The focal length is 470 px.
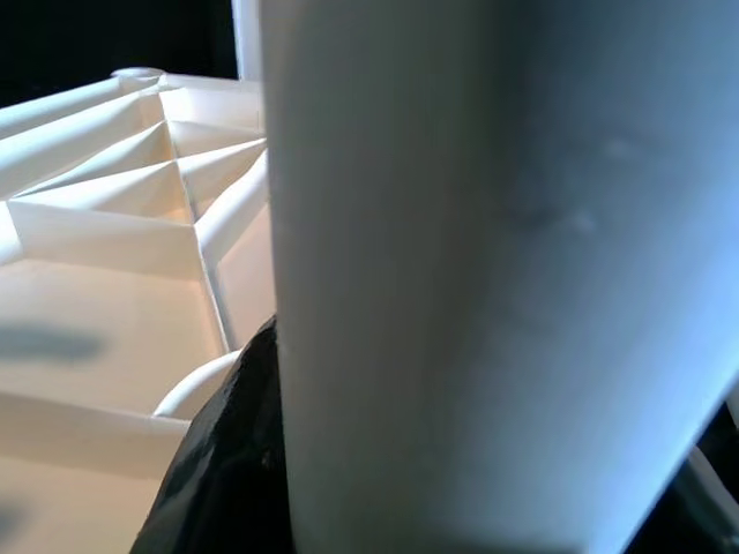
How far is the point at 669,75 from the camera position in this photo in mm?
40

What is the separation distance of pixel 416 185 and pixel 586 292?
0.068 feet

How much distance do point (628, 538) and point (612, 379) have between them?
0.088 feet

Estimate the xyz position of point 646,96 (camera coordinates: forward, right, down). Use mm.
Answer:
(41, 24, -15)

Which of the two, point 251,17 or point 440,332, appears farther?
point 251,17

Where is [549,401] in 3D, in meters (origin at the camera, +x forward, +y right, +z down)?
(0.053, 0.021, 0.015)

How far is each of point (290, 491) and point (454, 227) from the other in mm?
41

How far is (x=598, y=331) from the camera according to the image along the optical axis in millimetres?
50

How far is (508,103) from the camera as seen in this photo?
4.2 cm

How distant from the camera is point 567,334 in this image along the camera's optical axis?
5.0 cm

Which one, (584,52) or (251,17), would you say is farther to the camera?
(251,17)

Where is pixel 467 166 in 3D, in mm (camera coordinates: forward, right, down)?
(45, 9, -10)

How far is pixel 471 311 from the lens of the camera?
0.050 metres

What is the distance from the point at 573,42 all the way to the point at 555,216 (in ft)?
0.050

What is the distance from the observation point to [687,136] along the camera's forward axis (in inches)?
1.63

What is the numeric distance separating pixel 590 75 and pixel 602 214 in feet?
0.042

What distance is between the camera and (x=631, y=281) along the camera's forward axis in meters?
0.048

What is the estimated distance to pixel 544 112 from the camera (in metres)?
0.041

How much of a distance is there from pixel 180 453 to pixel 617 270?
0.057m

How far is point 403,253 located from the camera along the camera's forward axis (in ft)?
0.162

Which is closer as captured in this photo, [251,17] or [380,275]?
[380,275]
